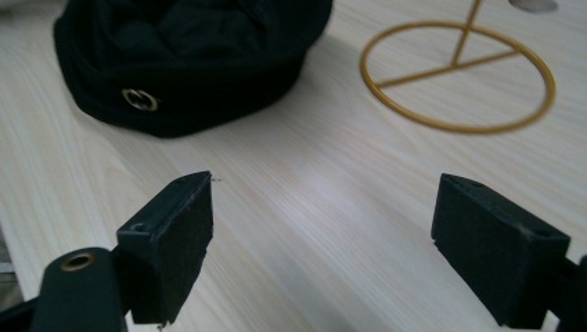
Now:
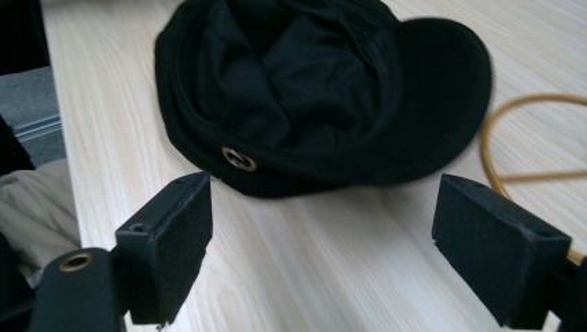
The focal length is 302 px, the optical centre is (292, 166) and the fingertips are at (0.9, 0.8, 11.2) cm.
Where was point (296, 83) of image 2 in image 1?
[190, 40]
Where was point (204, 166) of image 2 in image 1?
[113, 120]
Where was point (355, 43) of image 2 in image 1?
[242, 6]
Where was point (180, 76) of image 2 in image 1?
[77, 46]
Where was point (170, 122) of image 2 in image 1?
[76, 89]
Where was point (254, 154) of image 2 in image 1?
[151, 86]
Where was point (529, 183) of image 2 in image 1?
[401, 84]
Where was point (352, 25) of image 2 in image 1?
out of view
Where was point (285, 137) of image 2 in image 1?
[182, 69]
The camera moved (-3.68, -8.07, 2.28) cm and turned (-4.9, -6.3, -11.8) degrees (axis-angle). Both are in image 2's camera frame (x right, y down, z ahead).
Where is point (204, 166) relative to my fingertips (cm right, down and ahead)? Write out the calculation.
Match in image 1: (113, 120)
Lens distortion: small
Corrected for the turn = (113, 120) rotated by (4.9, 6.3, 11.8) degrees = (167, 65)
Parallax in y = 65 - 166 = -101 px
Pixels from centre = 65 - 166 = -101 px
Depth = (focal length × move down - pixels from centre × move ahead) / parallax = (302 × (-8.07) - (-101) × 2.28) / (-101) = (-2437.14 - (-230.28)) / (-101) = -2206.86 / (-101) = 21.9 cm
Right of the camera = (x - centre x) × depth / focal length = (204 - 292) × 21.9 / 302 = -6.4 cm
Down from the camera = (y - centre y) × depth / focal length = (166 - 166) × 21.9 / 302 = 0.0 cm
Offset = (right, down, depth) - fingertips = (-6.4, 0.0, 21.9) - (0.9, 0.8, 11.2) = (-7.3, -0.8, 10.7) cm
Between the fingers? no
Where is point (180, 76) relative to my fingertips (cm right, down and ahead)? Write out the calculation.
Match in image 1: (77, 46)
Lens distortion: small
Corrected for the turn = (77, 46) rotated by (4.9, 6.3, 11.8) degrees = (146, -14)
Parallax in y = -14 - 76 = -90 px
Pixels from centre = -14 - 166 = -180 px
Depth = (focal length × move down - pixels from centre × move ahead) / parallax = (302 × (-8.07) - (-180) × 2.28) / (-90) = (-2437.14 - (-410.4)) / (-90) = -2026.74 / (-90) = 22.5 cm
Right of the camera = (x - centre x) × depth / focal length = (180 - 292) × 22.5 / 302 = -8.3 cm
Down from the camera = (y - centre y) × depth / focal length = (76 - 166) × 22.5 / 302 = -6.7 cm
Offset = (right, down, depth) - fingertips = (-8.3, -6.7, 22.5) - (0.9, 0.8, 11.2) = (-9.2, -7.5, 11.3) cm
Between the fingers? no
